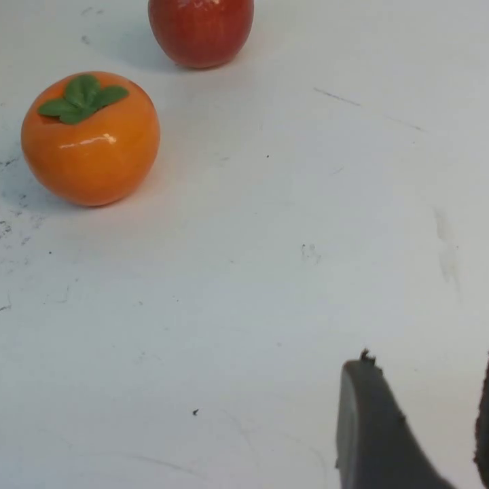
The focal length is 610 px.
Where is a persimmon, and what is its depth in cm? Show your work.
Position in the image: (89, 126)
Edge pixels: (31, 106), (151, 166)
Span in pixels = sqrt((151 - 31)**2 + (166 - 106)**2) = 134 px
Actual span ~ 8.0 cm
Distance from the camera = focal length * actual span / span in pixels = 610 * 8.0 / 134 = 36.4 cm
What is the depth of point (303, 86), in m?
0.455
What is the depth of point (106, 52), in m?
0.561
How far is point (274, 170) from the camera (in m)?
0.386
